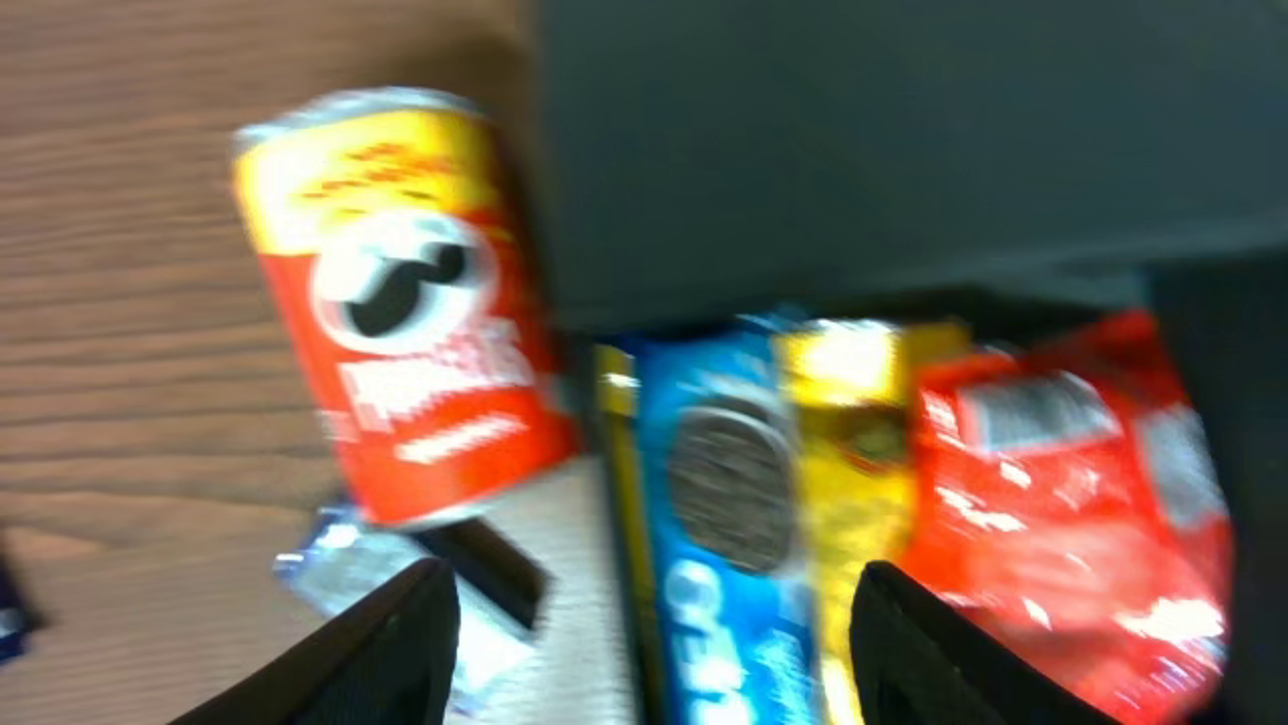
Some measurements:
Which way, right or left, is the wrong direction to pan the camera to centre the yellow packet at <852, 359>?
(A) right (B) left
=> B
If this photo were printed as a transparency, would the yellow packet at <852, 359> appear on the left or right when viewed face-up?
(A) right (B) left
=> A
